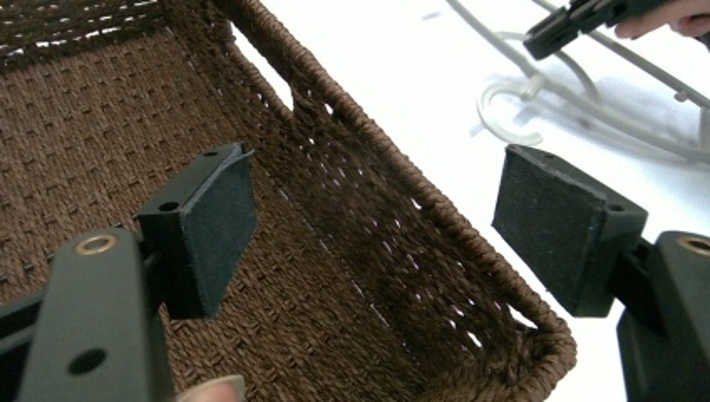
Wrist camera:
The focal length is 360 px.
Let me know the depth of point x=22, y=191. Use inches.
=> Estimated at 8.8 inches.
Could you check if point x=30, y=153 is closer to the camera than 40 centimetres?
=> yes
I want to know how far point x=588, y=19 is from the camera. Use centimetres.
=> Roughly 28.6 centimetres from the viewpoint.
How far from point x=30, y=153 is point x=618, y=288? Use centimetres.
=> 32.0 centimetres
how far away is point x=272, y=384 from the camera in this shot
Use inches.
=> That's 7.5 inches.
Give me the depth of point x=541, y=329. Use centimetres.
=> Around 11.0 centimetres.
